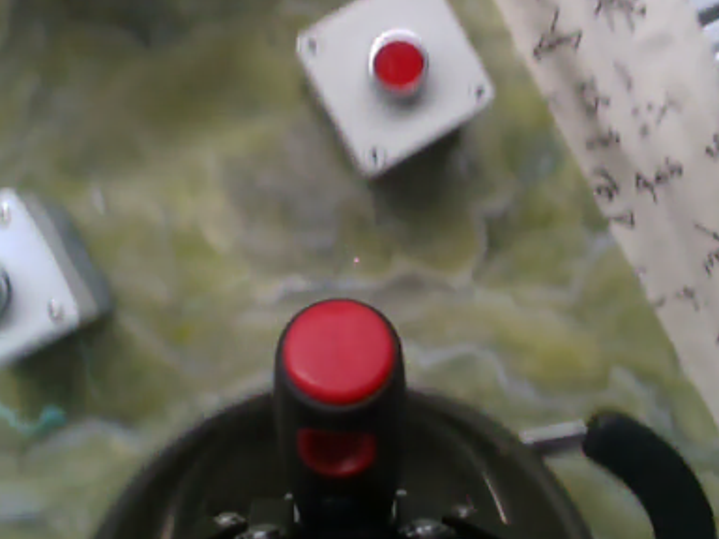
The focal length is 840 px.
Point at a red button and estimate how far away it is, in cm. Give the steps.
Location: (397, 62)
Edges: (399, 40), (399, 94)
Size in pixels = 94 - 40 = 54 px
True size ~ 2.5 cm
Distance from the camera = focal length * true size / size in pixels = 840 * 2.5 / 54 = 38.9 cm
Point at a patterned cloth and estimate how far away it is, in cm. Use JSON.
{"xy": [613, 47], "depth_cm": 48.8}
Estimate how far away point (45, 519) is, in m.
0.49
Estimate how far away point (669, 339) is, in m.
0.50
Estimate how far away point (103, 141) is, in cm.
48.4
